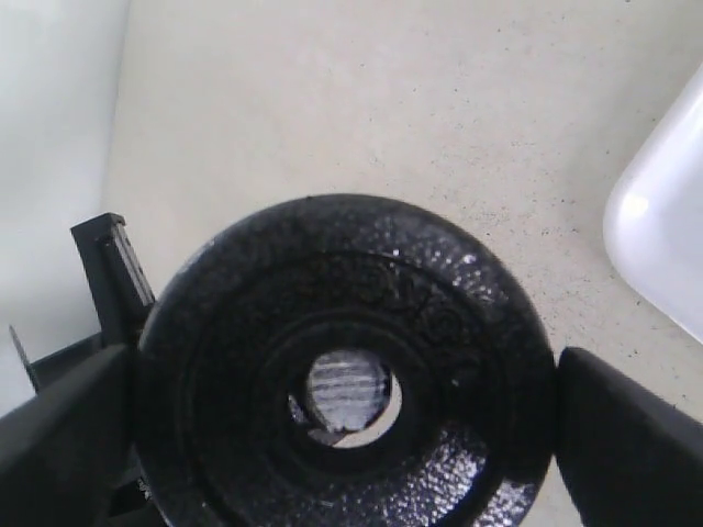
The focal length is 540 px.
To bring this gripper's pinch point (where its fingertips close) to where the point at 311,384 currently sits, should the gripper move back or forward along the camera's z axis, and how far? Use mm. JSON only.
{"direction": "back", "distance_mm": 22}

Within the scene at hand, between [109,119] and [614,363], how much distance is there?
70.6 cm

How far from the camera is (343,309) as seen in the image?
3.72 inches

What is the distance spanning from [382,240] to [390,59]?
27.9 centimetres

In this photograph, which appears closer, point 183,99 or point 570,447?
point 570,447

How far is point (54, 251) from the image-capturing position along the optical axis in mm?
785

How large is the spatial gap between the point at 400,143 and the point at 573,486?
0.265 m

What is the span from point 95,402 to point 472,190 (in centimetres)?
24.1

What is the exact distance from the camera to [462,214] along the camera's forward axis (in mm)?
300

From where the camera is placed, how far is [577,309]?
0.814 ft

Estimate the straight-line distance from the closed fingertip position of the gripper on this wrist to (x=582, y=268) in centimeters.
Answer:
16.6

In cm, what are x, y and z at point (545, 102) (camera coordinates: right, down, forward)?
(9.5, -6.7, 26.4)

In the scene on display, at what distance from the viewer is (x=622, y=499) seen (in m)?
0.081

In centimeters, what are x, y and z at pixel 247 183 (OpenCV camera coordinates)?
(-9.1, -5.1, 48.4)

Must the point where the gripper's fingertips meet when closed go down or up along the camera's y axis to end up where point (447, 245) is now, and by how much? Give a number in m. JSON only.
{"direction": "up", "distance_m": 0.031}

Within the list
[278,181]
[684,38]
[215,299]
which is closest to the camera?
[215,299]

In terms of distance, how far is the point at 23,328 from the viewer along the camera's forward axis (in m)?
0.813

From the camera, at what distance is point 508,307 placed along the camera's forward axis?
96mm

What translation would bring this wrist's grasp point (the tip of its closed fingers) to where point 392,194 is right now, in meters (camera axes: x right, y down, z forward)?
(0.028, -0.061, 0.221)

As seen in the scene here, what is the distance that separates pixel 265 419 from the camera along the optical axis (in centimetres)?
9.5

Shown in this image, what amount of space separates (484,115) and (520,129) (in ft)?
0.077

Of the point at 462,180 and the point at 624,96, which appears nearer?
the point at 624,96

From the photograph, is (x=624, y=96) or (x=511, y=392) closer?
(x=511, y=392)

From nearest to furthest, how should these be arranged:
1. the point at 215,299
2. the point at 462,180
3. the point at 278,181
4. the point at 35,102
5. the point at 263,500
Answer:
the point at 263,500
the point at 215,299
the point at 462,180
the point at 278,181
the point at 35,102

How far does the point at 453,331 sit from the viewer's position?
0.095 meters

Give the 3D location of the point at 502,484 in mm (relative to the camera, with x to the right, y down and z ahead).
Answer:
(27, 43, 96)

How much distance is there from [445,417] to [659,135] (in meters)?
0.178
